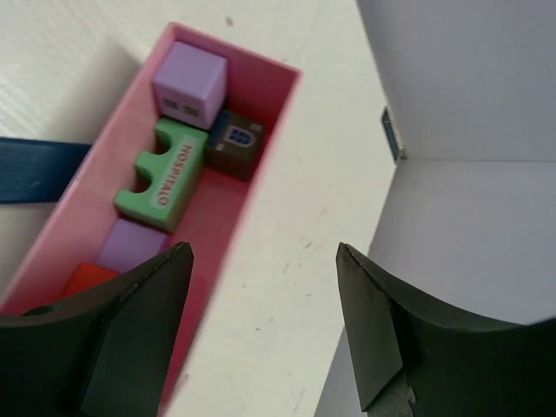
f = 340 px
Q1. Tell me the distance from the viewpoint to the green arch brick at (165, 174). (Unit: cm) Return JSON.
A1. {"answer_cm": 18.4}

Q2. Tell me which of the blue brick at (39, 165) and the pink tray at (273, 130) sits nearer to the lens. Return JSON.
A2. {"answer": "blue brick"}

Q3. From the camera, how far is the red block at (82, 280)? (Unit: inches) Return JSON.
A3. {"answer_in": 6.4}

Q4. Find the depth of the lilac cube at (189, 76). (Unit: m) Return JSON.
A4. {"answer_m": 0.174}

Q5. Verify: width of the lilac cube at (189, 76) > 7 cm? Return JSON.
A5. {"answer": false}

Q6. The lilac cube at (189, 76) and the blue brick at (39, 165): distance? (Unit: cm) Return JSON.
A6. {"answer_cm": 8.4}

